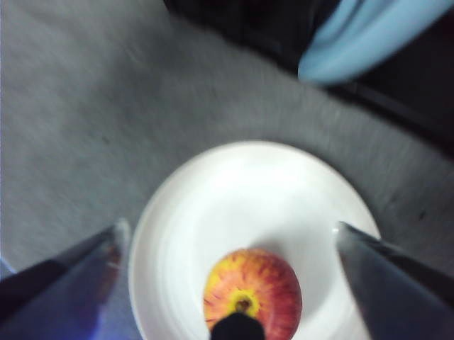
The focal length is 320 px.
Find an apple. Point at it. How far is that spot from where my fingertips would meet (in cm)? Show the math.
Where the fingertips would meet: at (232, 230), depth ≈ 13.4 cm
Apple: at (252, 282), depth ≈ 20.4 cm
Ahead = object depth - fingertip depth = 20.4 - 13.4 = 7.0 cm
Right of the fingertips ≈ 1.3 cm
Down from the fingertips ≈ 4.7 cm
Total distance = sqrt(ahead^2 + right^2 + down^2) = sqrt(7.0^2 + 1.3^2 + 4.7^2) = 8.5 cm
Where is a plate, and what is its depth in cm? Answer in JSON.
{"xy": [267, 195], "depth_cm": 28.2}
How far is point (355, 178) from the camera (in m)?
0.281
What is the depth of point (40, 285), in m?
0.081
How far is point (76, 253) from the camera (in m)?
0.099
